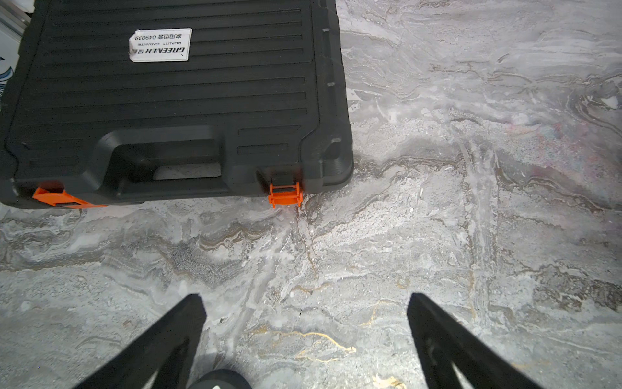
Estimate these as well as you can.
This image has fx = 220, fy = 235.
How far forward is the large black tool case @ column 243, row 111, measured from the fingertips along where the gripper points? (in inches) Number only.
6.1
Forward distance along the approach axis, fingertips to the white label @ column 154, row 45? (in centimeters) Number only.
21.0
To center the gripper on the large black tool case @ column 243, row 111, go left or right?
left
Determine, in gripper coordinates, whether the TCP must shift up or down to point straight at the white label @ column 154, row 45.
up
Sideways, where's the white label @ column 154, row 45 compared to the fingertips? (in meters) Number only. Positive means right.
-0.163
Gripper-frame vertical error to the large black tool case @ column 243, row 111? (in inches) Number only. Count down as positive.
-2.0
